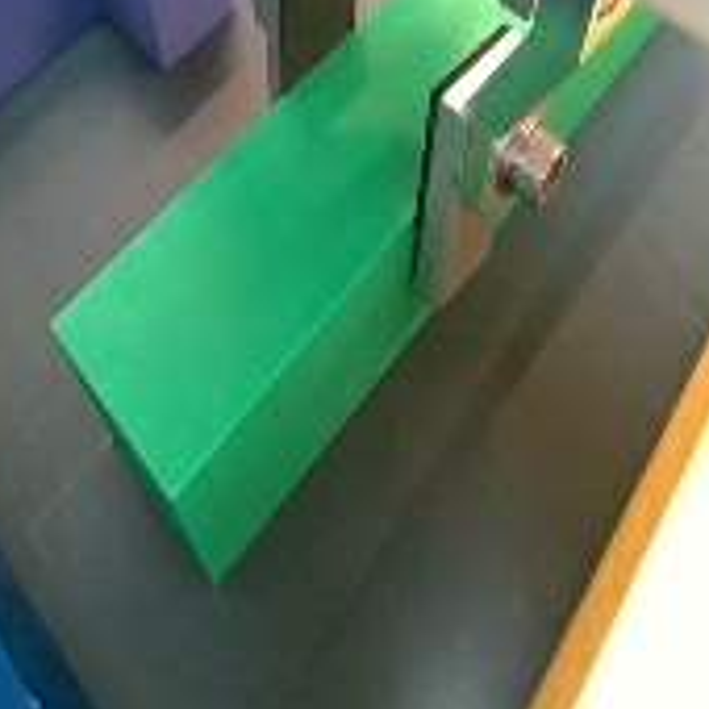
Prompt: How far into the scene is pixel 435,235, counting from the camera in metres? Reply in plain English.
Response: Around 0.136 m.

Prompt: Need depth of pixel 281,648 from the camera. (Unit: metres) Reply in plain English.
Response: It's about 0.130 m away.

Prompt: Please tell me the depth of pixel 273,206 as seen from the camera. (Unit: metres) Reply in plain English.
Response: Somewhere near 0.139 m.

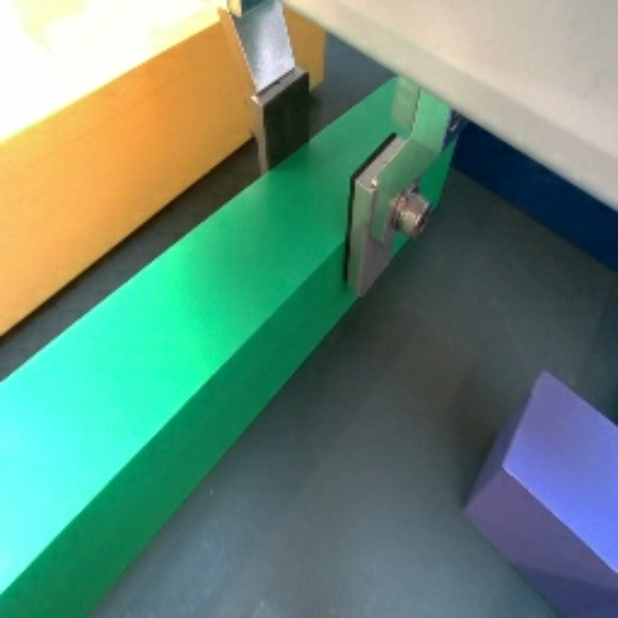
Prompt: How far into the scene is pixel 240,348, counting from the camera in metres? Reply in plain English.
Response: Around 0.110 m.

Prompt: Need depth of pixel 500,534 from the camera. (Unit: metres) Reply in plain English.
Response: It's about 0.111 m away.

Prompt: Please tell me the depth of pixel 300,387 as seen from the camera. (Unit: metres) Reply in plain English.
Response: Somewhere near 0.139 m.

